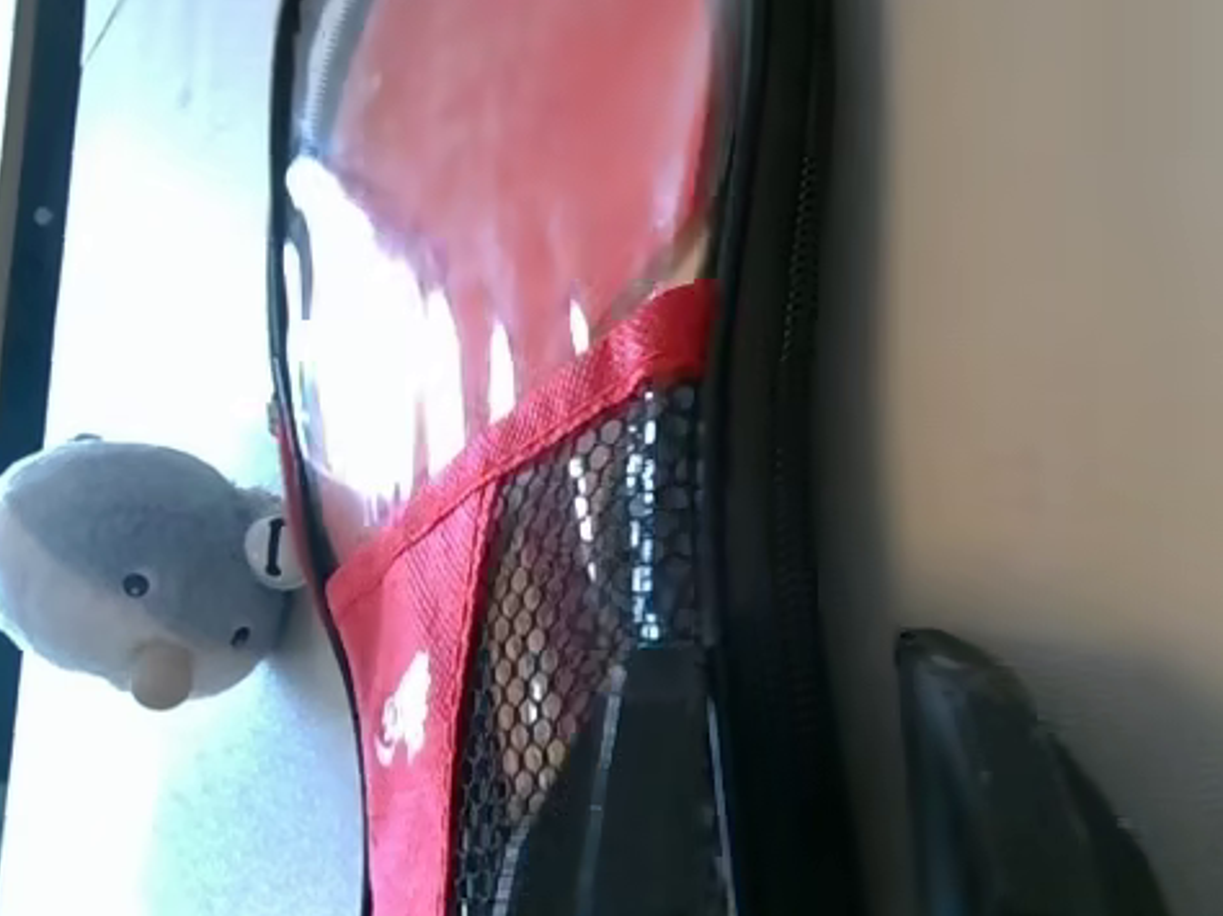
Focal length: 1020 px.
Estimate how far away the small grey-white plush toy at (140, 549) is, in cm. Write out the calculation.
Physical span ≈ 6.8 cm
Edges: (85, 672), (186, 451)
Span in pixels = √((186 − 85)² + (672 − 451)²) = 243 px
Distance from the camera = focal length × physical span ÷ span in pixels = 1020 × 6.8 ÷ 243 = 28.5 cm
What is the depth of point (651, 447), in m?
0.128
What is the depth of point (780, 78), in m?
0.130
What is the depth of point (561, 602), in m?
0.140
